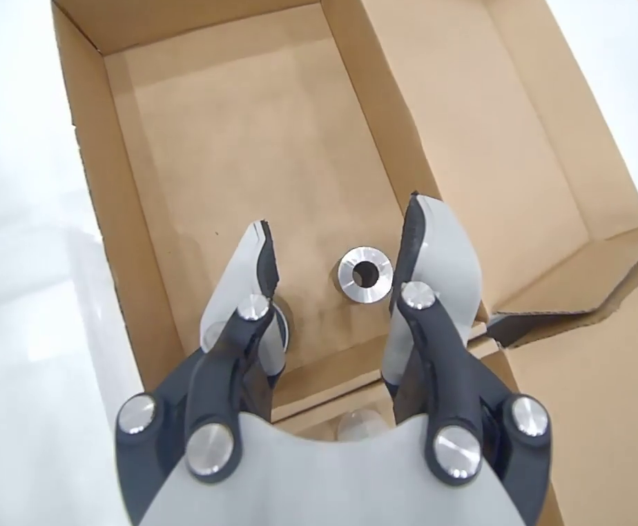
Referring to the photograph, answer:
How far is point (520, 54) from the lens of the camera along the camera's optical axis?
1.016 ft

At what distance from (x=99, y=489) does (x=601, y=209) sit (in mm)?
508

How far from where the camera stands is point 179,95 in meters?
0.28

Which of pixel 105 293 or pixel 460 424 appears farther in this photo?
pixel 105 293

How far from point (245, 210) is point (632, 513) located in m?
0.39

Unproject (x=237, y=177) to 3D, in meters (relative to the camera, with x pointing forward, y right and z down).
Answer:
(0.275, -0.070, -0.071)

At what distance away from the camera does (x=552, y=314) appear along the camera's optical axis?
0.20 m

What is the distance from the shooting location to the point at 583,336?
240 millimetres

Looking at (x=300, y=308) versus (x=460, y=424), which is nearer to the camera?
(x=460, y=424)

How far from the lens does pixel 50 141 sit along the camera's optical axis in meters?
0.28

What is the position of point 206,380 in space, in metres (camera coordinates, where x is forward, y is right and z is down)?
(0.076, -0.024, 0.025)

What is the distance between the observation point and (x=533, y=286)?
234mm

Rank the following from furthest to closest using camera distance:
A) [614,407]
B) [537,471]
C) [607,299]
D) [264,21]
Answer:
1. [264,21]
2. [614,407]
3. [607,299]
4. [537,471]

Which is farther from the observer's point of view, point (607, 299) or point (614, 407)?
point (614, 407)

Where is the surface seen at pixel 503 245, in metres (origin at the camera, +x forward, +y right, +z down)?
(0.229, 0.134, -0.012)

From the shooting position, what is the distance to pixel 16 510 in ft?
0.86

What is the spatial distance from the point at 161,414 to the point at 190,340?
0.21m

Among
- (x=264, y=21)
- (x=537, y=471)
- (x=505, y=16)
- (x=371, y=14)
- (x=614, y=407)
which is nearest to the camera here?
(x=537, y=471)

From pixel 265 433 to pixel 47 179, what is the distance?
0.32 metres

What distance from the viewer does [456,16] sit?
27.5cm

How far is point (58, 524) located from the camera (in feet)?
0.86

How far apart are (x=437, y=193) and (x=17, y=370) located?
34.0cm

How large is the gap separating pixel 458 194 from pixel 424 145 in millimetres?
42
